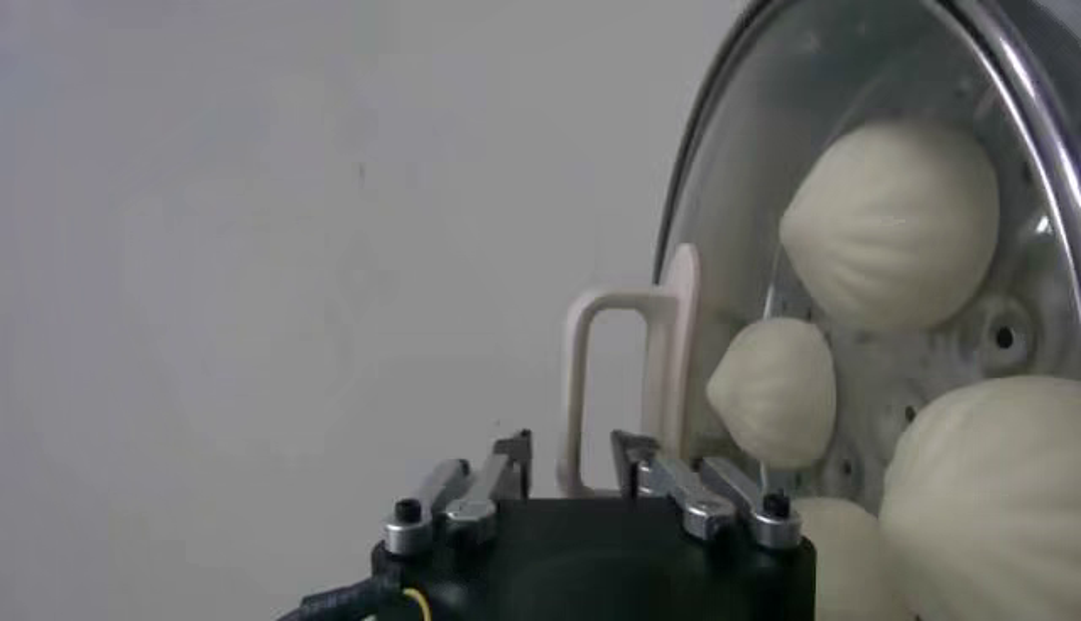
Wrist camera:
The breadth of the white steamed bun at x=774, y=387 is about 6.0 cm.
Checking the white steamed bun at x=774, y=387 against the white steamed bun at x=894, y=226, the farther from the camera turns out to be the white steamed bun at x=774, y=387.
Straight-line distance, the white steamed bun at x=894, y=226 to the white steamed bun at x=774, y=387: 10.6 cm.
